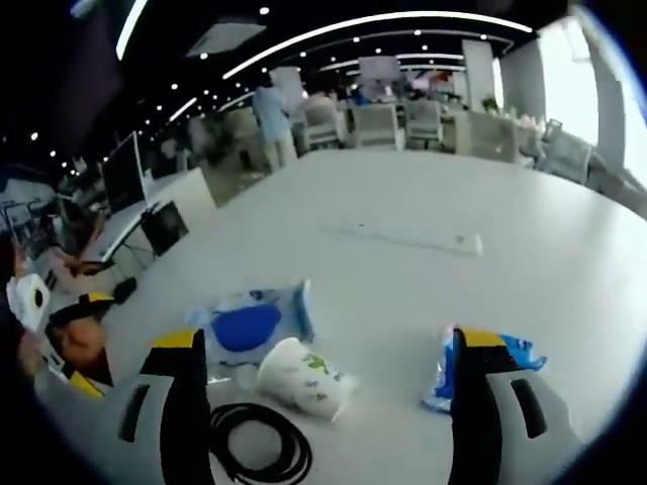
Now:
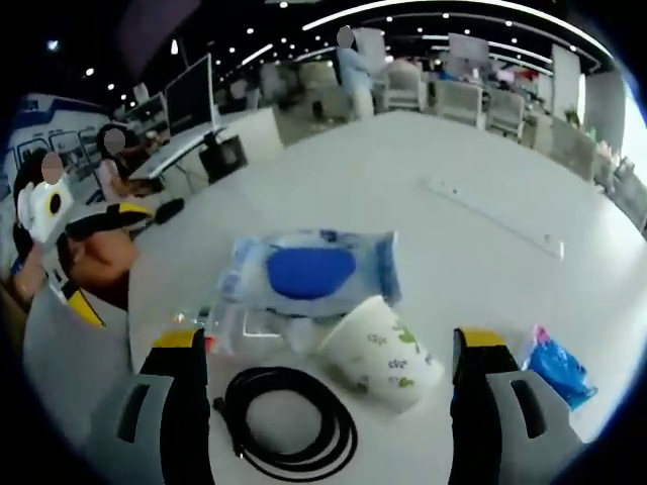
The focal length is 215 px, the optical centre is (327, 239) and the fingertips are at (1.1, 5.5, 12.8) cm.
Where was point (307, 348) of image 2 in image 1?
[254, 386]
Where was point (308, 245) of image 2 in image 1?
[242, 305]
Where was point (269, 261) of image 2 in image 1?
[214, 325]
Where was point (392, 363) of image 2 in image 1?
[306, 384]
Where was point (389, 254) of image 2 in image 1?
[302, 300]
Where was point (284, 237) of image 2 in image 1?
[223, 303]
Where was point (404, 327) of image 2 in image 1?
[315, 357]
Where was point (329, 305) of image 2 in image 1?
[264, 351]
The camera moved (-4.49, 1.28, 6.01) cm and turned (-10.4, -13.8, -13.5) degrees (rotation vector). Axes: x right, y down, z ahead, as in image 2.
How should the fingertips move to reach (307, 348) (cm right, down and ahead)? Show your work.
In image 1: (254, 386)
Lens distortion: too large to triangulate
Estimated depth ≈ 17.1 cm
Right of the camera ≈ -1.7 cm
Down from the camera ≈ 9.6 cm
From the fingertips = (right, down, depth) − fingertips = (-1.7, 9.6, 17.1) − (1.1, 5.5, 12.8) = (-2.8, 4.1, 4.3) cm
Would the fingertips close on that exact spot? no
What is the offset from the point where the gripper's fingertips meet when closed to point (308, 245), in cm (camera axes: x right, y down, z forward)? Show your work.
In image 1: (242, 305)
Lens distortion: too large to triangulate
Estimated depth ≈ 28.1 cm
Right of the camera = (x − centre x) × depth ÷ focal length = (308 − 327) × 28.1 ÷ 215 = -2.5 cm
Down from the camera = (y − centre y) × depth ÷ focal length = (245 − 239) × 28.1 ÷ 215 = 0.8 cm
From the fingertips = (right, down, depth) − fingertips = (-2.5, 0.8, 28.1) − (1.1, 5.5, 12.8) = (-3.6, -4.7, 15.3) cm
Would the fingertips close on that exact spot? no
